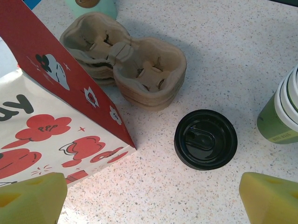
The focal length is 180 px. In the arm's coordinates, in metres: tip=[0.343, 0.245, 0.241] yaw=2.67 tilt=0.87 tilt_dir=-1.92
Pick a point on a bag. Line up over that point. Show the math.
Bag: at (42, 121)
Spot straight below the gripper: (172, 189)
Offset right in the image ≈ -0.084 m
Offset up in the image ≈ 0.044 m
Image right, in the arm's axes = (cos(yaw), sin(yaw)) = (cos(2.67), sin(2.67)) = (-0.891, 0.454)
Image up, in the arm's axes = (-sin(yaw), cos(yaw)) = (-0.454, -0.891)
Move = offset right × image right + offset up × image up = -0.084 × (-0.891, 0.454) + 0.044 × (-0.454, -0.891) = (0.055, -0.077) m
Goal = tip + move = (0.343, 0.245) + (0.055, -0.077) = (0.398, 0.168) m
Length of the move = √(0.055² + (-0.077)²) = 0.095 m
Lined up before moving (within 0.02 m)? 0.095 ≥ 0.02, so no
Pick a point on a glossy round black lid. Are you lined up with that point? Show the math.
Glossy round black lid: at (206, 139)
Spot straight below the gripper: (172, 189)
Offset right in the image ≈ 0.057 m
Offset up in the image ≈ 0.071 m
Image right, in the arm's axes = (cos(yaw), sin(yaw)) = (cos(2.67), sin(2.67)) = (-0.891, 0.454)
Image up, in the arm's axes = (-sin(yaw), cos(yaw)) = (-0.454, -0.891)
Move = offset right × image right + offset up × image up = 0.057 × (-0.891, 0.454) + 0.071 × (-0.454, -0.891) = (-0.083, -0.037) m
Goal = tip + move = (0.343, 0.245) + (-0.083, -0.037) = (0.260, 0.208) m
Length of the move = √((-0.083)² + (-0.037)²) = 0.091 m
Lined up (within 0.02 m)? 0.091 ≥ 0.02, so no
